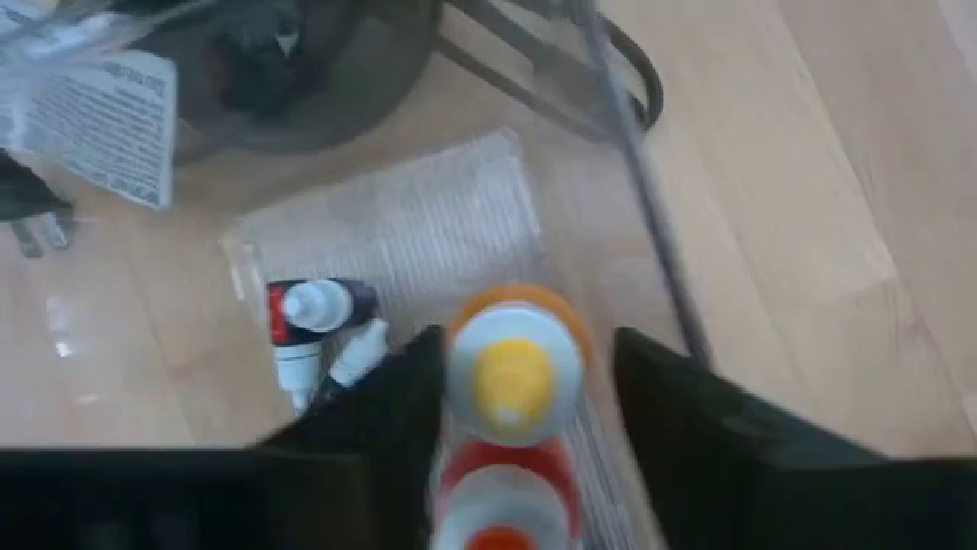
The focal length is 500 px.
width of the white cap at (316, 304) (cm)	2.0
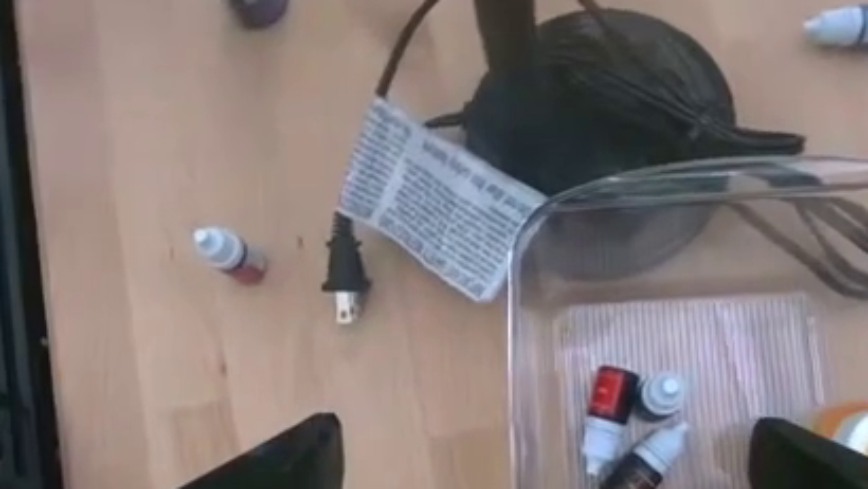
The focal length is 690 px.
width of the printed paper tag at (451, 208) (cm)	5.4
